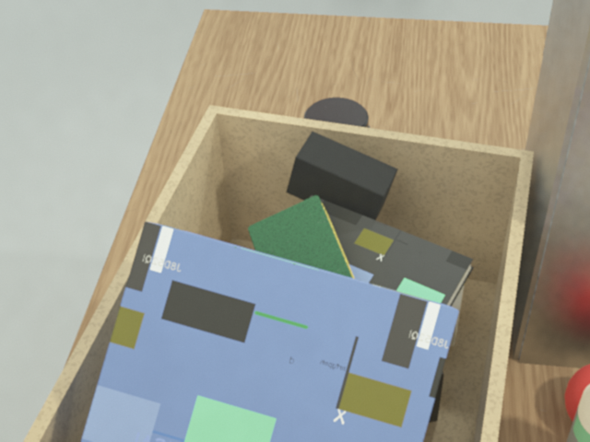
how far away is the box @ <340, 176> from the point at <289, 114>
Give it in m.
0.358 m

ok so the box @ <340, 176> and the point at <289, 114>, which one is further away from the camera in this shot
the point at <289, 114>

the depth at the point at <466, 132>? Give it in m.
1.057 m

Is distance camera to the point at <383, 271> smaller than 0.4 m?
no

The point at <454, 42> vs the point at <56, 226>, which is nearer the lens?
the point at <454, 42>

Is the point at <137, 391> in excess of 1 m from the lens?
no

